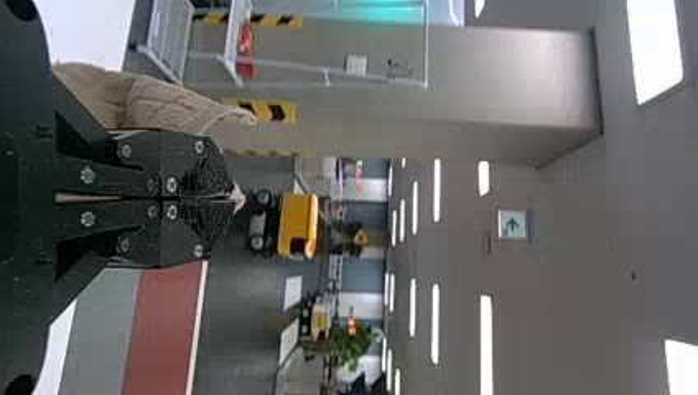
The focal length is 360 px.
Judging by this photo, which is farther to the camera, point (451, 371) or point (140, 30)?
point (451, 371)

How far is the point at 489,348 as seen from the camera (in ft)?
12.028

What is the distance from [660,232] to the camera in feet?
5.607

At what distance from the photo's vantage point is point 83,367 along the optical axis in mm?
1621

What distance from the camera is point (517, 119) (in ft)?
7.104

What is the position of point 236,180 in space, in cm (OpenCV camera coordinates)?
(-119.2, -15.9, 360.2)

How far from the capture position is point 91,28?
53.6cm

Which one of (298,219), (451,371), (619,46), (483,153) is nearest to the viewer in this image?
(619,46)

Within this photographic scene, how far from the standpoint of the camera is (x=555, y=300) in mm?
2568

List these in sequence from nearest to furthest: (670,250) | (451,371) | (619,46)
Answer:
(670,250)
(619,46)
(451,371)

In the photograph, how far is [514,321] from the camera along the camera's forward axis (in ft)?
10.514

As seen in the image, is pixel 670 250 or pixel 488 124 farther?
pixel 488 124

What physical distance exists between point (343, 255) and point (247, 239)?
30.219 feet

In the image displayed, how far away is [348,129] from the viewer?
2.365 m

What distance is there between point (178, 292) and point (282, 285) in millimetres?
3760

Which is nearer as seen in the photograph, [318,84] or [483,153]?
[318,84]

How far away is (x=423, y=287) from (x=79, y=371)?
6458 millimetres

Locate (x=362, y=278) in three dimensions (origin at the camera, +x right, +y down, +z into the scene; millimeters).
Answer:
(309, 3005, 12948)

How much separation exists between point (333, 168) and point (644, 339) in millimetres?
7406

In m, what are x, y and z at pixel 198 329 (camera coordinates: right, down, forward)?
(-1.259, 1.082, 2.868)

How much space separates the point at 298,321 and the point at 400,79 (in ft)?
23.700

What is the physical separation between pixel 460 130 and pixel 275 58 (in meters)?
1.265

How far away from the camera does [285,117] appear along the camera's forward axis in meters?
2.220
